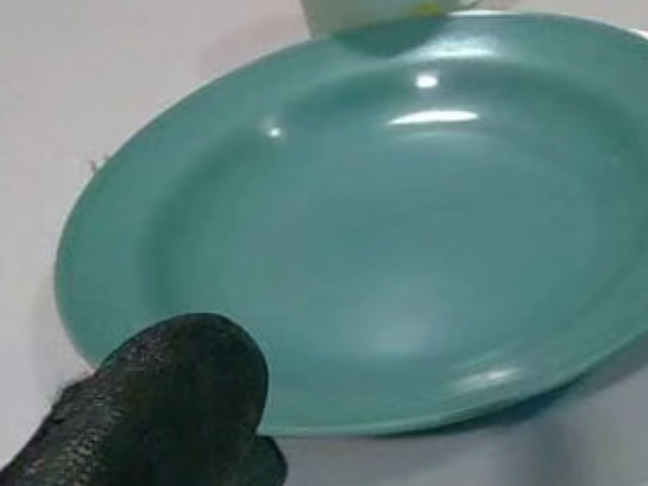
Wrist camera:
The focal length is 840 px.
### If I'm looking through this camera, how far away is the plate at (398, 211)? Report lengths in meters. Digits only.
0.320

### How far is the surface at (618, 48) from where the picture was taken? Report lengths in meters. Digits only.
0.321

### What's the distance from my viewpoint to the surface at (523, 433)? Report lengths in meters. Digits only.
0.229

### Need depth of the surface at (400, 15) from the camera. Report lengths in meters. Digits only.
0.392

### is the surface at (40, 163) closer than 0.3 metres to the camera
nope

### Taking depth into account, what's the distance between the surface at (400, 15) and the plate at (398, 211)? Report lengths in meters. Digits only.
0.118

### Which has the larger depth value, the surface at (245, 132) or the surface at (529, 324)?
surface at (245, 132)

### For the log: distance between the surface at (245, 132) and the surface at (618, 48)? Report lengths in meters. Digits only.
0.157

